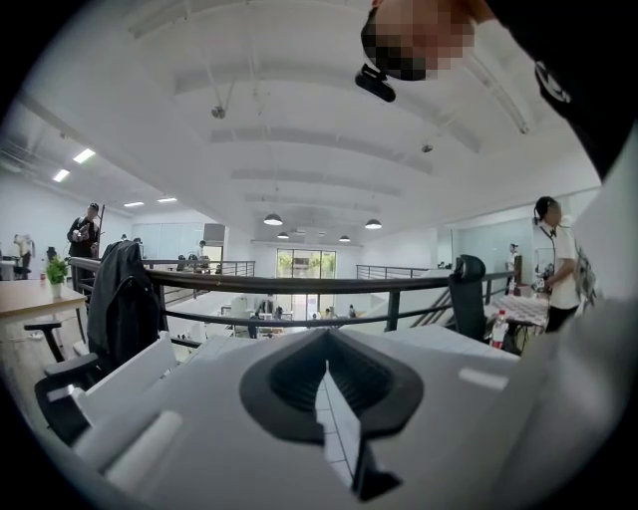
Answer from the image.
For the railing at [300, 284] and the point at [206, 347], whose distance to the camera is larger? The railing at [300, 284].
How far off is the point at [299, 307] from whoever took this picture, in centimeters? 590.1 cm.
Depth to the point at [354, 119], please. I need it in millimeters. 2139 mm.
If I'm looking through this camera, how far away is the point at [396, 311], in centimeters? 84.1 cm.
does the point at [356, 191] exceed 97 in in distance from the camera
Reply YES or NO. YES.
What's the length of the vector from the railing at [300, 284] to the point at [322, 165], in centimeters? 369.8 cm.
